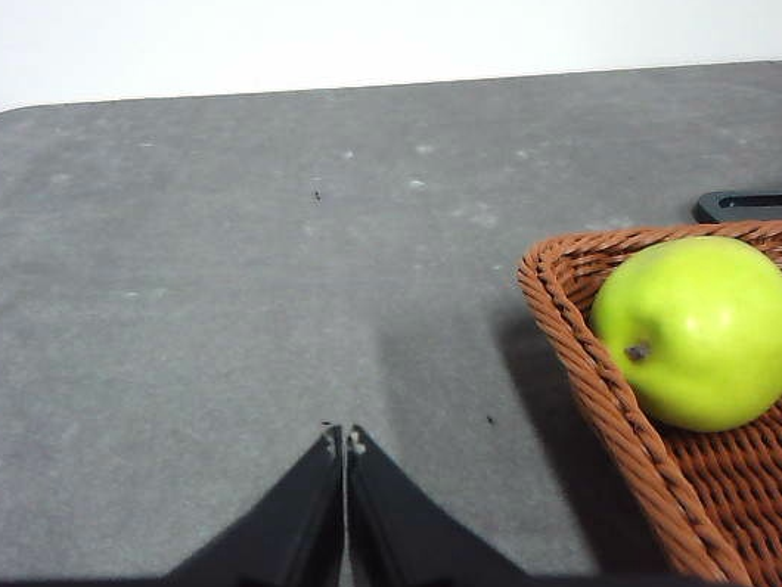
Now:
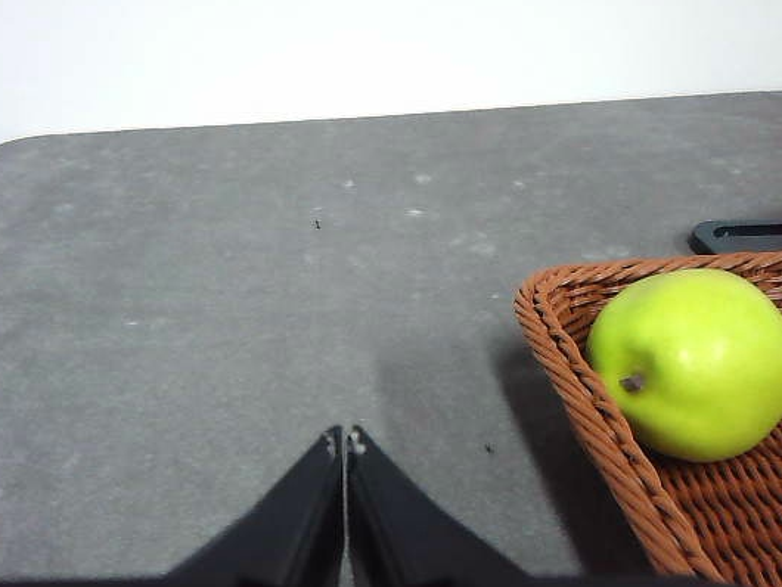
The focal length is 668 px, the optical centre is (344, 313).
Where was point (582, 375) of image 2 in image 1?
[586, 343]
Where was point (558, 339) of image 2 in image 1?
[562, 308]
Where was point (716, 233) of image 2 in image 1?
[721, 204]
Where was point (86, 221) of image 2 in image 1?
[82, 192]
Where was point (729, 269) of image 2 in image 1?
[737, 237]
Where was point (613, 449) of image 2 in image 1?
[617, 417]
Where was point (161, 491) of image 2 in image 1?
[161, 462]
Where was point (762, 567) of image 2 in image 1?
[765, 536]
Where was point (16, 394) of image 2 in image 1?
[14, 365]
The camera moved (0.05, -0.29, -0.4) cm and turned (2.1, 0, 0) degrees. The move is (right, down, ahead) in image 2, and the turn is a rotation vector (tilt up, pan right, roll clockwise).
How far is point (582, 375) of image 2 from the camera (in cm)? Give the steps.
Same point in image 1: (586, 343)
Lens distortion: small
Without the rotation = (586, 343) rotated by (-2.1, 0, 0) degrees = (587, 368)
Parallax in y = 368 − 375 = -7 px, too small to triangulate
Depth by eye ≈ 23.9 cm
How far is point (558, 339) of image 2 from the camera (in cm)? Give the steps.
Same point in image 1: (562, 308)
Lens distortion: small
Without the rotation = (562, 308) rotated by (-2.1, 0, 0) degrees = (562, 332)
Parallax in y = 332 − 339 = -7 px, too small to triangulate
Depth by eye ≈ 26.3 cm
